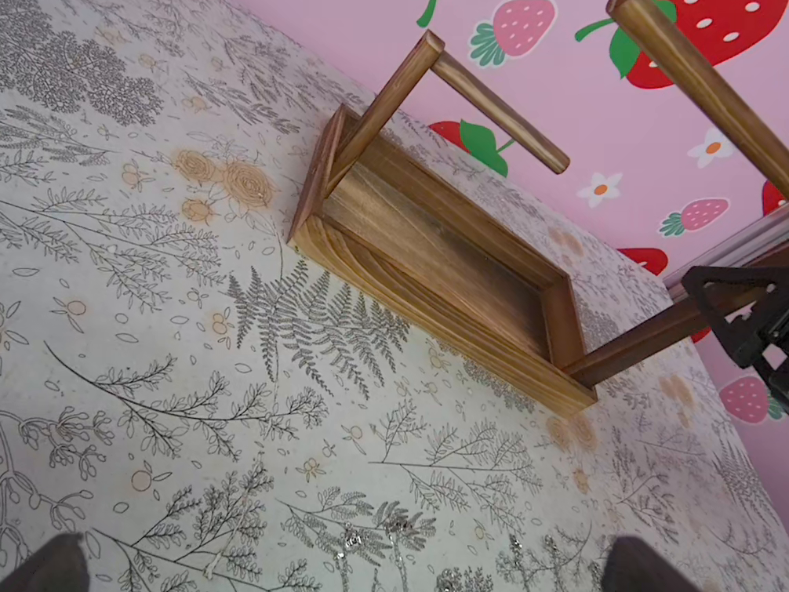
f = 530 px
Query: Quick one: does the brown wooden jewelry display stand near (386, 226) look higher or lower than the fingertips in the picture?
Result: The brown wooden jewelry display stand near (386, 226) is higher in the picture.
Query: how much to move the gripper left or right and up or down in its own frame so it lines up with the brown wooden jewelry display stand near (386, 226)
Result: Move 2.3 cm to the right and 9.5 cm down.
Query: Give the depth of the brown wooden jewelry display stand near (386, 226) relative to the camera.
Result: Somewhere near 45.1 cm.
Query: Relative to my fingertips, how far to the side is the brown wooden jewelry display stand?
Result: Looks like 2.3 cm to the right.
